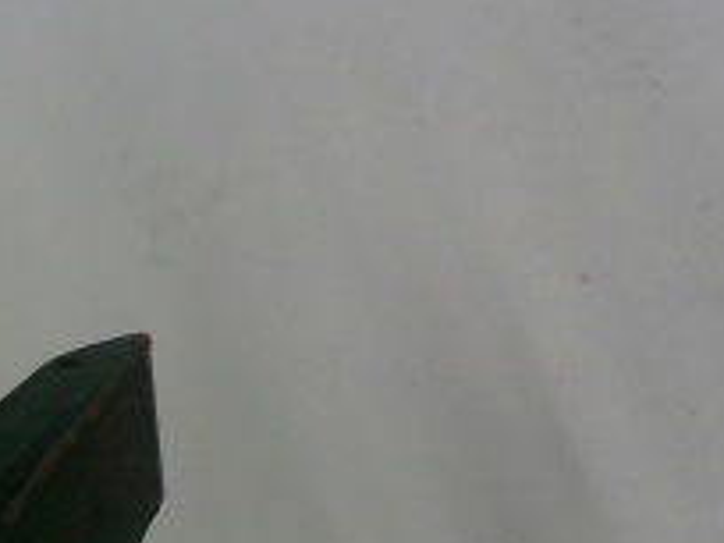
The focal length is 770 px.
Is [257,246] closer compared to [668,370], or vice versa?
[668,370]

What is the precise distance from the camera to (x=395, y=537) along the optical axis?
0.188 metres

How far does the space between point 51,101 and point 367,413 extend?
0.124 m

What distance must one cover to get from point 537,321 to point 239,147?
0.300ft

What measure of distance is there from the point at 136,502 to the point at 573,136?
0.148m

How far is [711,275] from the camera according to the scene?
187 mm

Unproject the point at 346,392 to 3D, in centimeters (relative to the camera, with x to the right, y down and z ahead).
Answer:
(-0.4, 3.1, 19.6)

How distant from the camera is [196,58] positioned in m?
0.218

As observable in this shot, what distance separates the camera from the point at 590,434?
18.5cm

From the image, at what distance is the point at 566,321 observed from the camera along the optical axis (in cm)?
19.0

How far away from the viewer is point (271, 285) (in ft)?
0.668

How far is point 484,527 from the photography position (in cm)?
18.5

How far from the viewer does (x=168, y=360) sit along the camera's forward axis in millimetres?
205

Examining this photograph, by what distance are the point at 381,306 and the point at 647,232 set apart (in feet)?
0.227

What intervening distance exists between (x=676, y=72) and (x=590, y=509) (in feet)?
0.367

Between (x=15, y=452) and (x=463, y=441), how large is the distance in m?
0.135

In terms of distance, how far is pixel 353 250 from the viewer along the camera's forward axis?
7.95 inches

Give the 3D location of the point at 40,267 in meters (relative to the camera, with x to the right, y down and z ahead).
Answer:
(-0.087, -0.001, 0.215)

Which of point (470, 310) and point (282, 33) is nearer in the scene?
point (470, 310)

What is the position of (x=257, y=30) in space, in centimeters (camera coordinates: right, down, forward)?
(-2.8, -6.5, 21.6)

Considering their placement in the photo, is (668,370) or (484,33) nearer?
(668,370)
